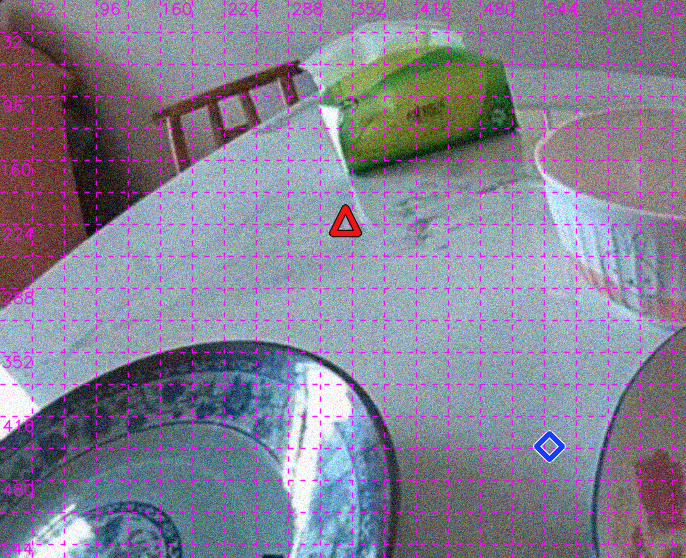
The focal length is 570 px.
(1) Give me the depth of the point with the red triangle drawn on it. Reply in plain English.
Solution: The point with the red triangle drawn on it sits about 35.0 centimetres away.
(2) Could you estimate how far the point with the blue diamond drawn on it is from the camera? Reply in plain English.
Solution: Roughly 16.5 centimetres from the viewpoint.
